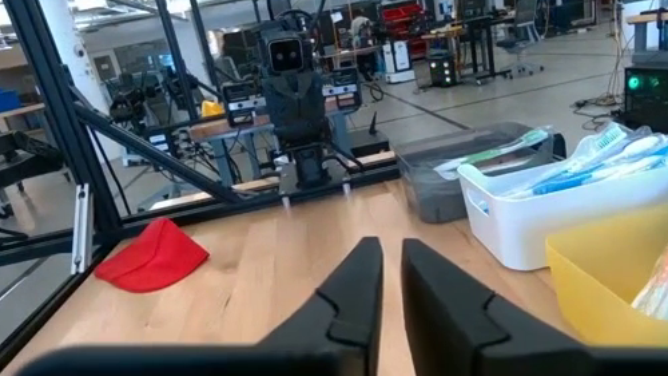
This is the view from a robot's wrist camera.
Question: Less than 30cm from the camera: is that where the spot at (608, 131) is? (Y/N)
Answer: N.

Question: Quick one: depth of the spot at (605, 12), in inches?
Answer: 194.7in.

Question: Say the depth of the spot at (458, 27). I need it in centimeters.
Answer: 501.2cm.

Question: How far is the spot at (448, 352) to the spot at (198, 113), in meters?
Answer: 2.361m.

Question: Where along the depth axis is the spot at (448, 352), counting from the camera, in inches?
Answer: 2.8in.

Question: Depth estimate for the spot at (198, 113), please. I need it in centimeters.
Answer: 228.1cm.

